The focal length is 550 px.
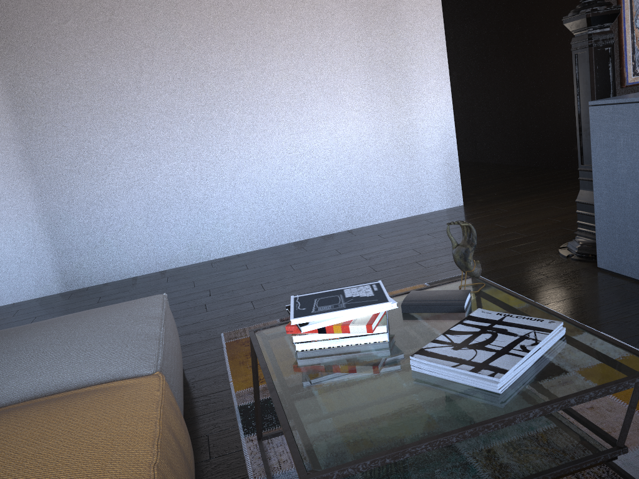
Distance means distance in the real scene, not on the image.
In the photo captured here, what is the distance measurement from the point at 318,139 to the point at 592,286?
252cm

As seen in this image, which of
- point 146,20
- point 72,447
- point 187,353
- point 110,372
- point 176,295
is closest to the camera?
point 72,447

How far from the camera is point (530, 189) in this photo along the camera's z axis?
5099 millimetres

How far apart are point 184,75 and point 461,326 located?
3449 millimetres

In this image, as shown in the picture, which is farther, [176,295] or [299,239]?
[299,239]

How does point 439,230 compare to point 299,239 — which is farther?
point 299,239

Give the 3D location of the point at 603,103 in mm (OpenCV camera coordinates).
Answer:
(1301, -642, 2539)

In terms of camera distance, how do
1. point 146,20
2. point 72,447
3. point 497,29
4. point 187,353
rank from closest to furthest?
point 72,447
point 187,353
point 146,20
point 497,29

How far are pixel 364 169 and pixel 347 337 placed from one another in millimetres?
3334

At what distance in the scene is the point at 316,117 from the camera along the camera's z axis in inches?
176

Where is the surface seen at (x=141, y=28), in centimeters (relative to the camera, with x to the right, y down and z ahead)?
(-130, -157, 404)

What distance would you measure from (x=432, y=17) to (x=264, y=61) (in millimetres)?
1444

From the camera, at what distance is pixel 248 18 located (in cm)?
420

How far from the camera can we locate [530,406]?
1039mm

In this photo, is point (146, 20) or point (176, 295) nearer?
point (176, 295)

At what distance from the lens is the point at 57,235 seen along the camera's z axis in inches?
164

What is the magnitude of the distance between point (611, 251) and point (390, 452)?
2.18 metres

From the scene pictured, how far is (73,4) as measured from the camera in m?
3.90

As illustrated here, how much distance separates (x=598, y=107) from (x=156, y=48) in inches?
119

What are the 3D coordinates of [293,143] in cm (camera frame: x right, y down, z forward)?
(-21, -80, 445)

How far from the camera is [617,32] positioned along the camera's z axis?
16.3 feet

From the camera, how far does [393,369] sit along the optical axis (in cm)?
127

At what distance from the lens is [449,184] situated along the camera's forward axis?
485cm
